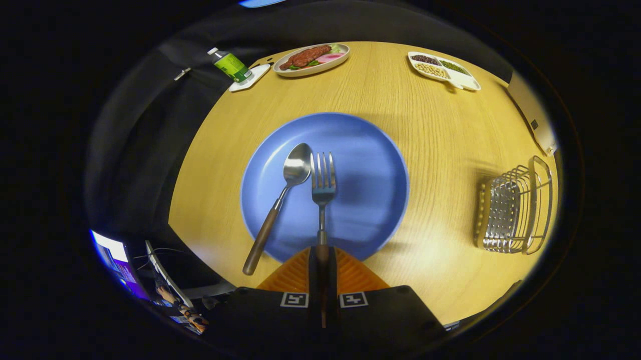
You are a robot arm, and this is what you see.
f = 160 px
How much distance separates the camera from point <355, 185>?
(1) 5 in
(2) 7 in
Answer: 2
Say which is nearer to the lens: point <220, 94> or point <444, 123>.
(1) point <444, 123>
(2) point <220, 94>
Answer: 1
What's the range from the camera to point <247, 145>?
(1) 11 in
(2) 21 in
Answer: 1
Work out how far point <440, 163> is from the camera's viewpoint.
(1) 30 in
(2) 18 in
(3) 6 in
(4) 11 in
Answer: 3
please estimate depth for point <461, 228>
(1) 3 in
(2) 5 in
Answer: 2
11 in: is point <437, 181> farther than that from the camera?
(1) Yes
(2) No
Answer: 2
